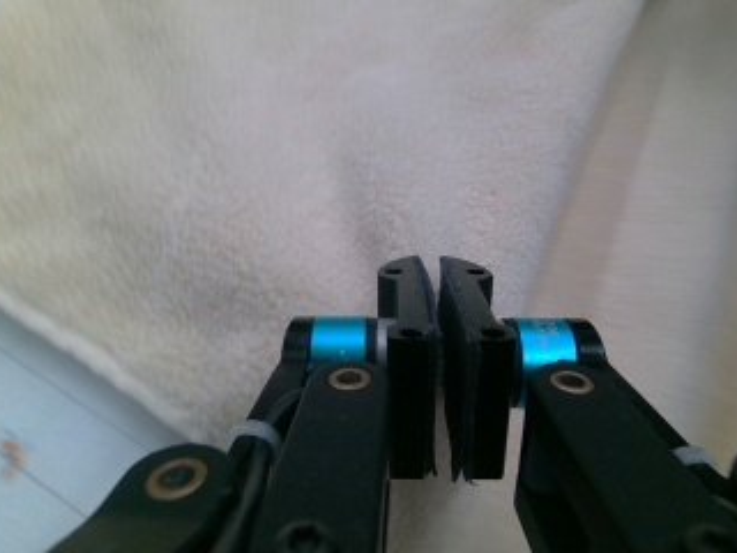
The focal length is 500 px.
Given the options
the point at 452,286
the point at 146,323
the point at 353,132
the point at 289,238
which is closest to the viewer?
the point at 452,286

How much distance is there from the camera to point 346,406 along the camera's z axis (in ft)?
0.218

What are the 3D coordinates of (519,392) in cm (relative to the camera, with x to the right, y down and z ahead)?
(2.5, 1.9, 8.2)

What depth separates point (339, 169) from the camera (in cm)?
17.9

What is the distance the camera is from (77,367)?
140 millimetres

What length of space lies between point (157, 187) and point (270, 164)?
38mm

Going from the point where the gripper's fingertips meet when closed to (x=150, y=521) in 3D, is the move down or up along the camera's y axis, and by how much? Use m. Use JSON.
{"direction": "down", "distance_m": 0.017}

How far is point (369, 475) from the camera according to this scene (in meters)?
0.055

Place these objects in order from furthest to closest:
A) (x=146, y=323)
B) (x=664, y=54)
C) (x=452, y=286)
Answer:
(x=664, y=54) > (x=146, y=323) > (x=452, y=286)

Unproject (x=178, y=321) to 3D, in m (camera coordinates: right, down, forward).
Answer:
(-0.054, 0.013, 0.143)

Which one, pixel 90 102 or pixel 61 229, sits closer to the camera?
pixel 61 229

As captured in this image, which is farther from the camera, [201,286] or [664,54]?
[664,54]

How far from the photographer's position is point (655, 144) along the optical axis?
0.715 feet

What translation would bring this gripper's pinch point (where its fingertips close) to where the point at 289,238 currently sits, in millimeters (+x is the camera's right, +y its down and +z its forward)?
(-38, -20, 50)

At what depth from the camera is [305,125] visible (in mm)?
186

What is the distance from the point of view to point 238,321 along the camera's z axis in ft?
0.474

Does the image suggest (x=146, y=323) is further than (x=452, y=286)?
Yes

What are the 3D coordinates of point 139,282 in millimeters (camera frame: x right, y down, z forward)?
(-67, 2, 148)

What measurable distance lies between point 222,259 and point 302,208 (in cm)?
3.3

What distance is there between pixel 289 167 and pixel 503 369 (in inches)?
4.76

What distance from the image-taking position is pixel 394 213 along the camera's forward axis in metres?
0.170

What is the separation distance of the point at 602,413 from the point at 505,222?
115 mm

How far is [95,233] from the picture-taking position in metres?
0.157

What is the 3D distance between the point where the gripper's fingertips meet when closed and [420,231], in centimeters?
5.9

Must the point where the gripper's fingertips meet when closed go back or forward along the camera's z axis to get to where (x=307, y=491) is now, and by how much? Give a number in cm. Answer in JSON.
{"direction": "back", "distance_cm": 6.1}

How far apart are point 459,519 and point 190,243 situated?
109 mm

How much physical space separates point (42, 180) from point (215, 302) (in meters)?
0.076
